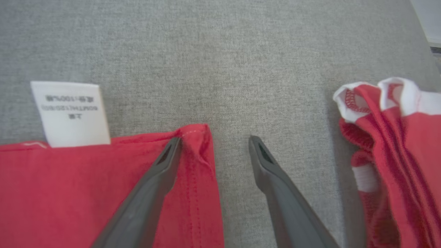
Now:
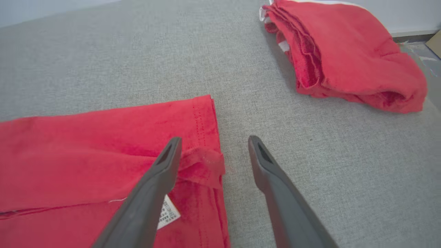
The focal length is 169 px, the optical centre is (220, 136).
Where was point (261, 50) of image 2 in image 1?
[322, 181]
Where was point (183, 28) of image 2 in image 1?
[173, 91]
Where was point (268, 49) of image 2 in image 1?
[335, 178]
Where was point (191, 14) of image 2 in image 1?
[193, 43]
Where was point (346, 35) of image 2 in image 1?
out of view
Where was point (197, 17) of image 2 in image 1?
[208, 58]
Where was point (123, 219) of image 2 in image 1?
on the gripper
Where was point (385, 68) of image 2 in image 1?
out of view
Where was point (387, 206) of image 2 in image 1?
out of view
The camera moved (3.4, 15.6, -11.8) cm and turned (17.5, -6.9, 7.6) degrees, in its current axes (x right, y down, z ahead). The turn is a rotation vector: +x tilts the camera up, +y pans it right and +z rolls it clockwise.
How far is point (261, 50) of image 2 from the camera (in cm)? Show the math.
Match in image 1: (322, 181)
Lens distortion: small
Corrected for the turn = (322, 181) rotated by (-17.5, 6.9, -7.6) degrees = (380, 231)
Shift in y = 231 − 50 = 181 px
Pixels from centre = 231 − 136 = 95 px
Depth = (focal length × move down − pixels from centre × move ahead) / shift = (169 × 15.6 − 95 × (-11.8)) / 181 = (2636.4 − (-1121)) / 181 = 3757.4 / 181 = 20.8 cm
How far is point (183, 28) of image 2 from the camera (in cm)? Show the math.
Match in image 1: (173, 91)
Lens distortion: small
Corrected for the turn = (173, 91) rotated by (-17.5, 6.9, -7.6) degrees = (194, 149)
Shift in y = 149 − 28 = 121 px
Pixels from centre = 149 − 136 = 13 px
Depth = (focal length × move down − pixels from centre × move ahead) / shift = (169 × 15.6 − 13 × (-11.8)) / 121 = (2636.4 − (-153.4)) / 121 = 2789.8 / 121 = 23.1 cm
